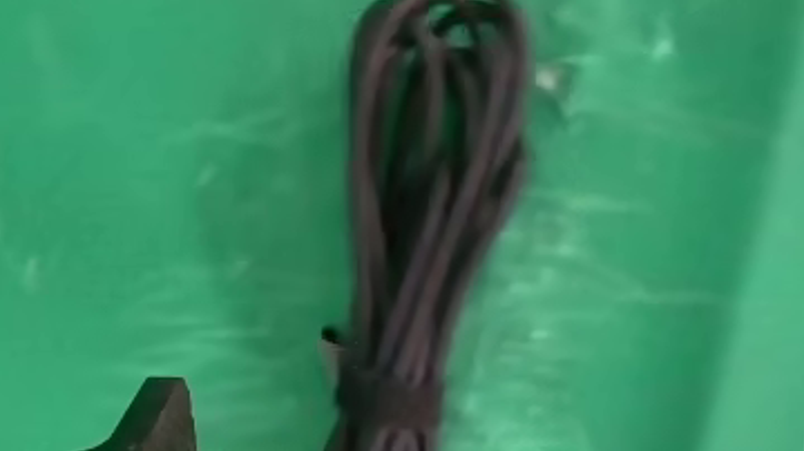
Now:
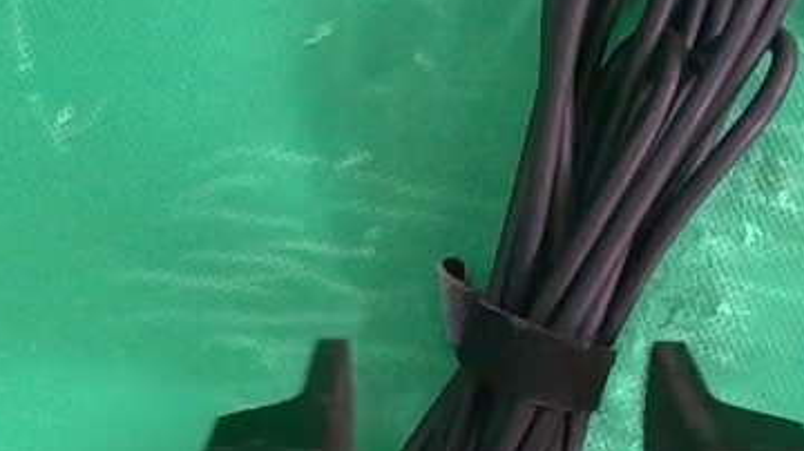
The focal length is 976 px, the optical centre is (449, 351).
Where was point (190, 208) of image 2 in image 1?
[132, 316]
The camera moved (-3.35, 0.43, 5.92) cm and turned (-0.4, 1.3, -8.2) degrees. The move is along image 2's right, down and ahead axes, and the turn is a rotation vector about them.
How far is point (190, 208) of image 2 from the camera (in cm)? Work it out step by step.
In image 1: (132, 316)
Lens distortion: small
Corrected for the turn = (132, 316) rotated by (0.4, -1.3, 8.2) degrees = (116, 262)
Disparity in x = 116 − 190 = -74 px
Pixels from centre = 116 − 449 = -333 px
Depth = (focal length × move right − pixels from centre × move ahead) / disparity = (976 × (-3.35) − (-333) × 5.92) / (-74) = (-3269.6 − (-1971.36)) / (-74) = -1298.24 / (-74) = 17.5 cm
